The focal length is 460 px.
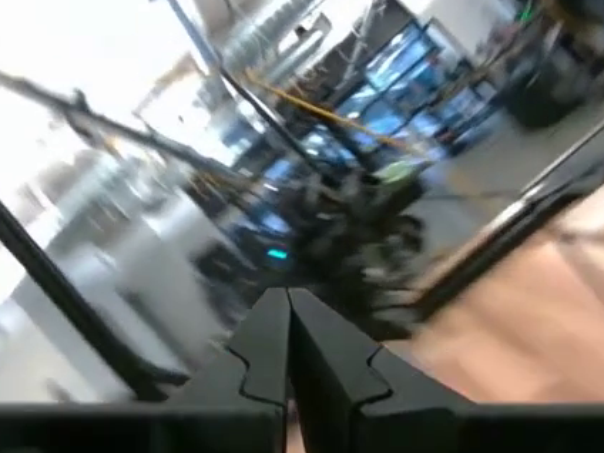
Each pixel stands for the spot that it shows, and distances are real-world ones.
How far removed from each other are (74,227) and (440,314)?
4.500m

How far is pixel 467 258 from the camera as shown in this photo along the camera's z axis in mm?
836

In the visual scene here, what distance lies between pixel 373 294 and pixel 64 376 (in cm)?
433.9

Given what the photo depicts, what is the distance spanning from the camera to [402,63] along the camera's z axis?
527.5cm

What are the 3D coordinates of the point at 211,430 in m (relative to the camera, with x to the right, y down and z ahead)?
(-0.007, 0.016, 0.035)

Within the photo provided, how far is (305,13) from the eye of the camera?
513.3 cm

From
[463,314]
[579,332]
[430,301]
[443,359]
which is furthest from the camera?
[430,301]

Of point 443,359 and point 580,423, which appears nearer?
point 580,423

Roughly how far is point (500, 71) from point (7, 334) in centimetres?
544.7

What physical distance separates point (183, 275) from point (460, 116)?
338.5cm

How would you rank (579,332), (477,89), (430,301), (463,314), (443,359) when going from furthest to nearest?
(477,89)
(430,301)
(463,314)
(443,359)
(579,332)

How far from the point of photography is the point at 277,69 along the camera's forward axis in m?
5.206

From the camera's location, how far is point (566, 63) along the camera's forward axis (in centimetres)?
460.0

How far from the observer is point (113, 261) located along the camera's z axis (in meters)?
4.573

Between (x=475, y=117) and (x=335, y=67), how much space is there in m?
1.598

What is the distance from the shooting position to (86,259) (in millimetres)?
4512

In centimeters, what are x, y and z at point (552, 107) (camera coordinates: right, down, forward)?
(238.9, -114.8, 472.7)

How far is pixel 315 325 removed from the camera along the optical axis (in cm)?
8.6

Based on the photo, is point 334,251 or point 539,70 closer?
point 334,251

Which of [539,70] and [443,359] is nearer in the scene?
[443,359]

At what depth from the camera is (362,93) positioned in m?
5.371

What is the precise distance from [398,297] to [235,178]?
405.4cm

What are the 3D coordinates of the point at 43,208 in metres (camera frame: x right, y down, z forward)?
(-2.603, -0.179, 4.383)
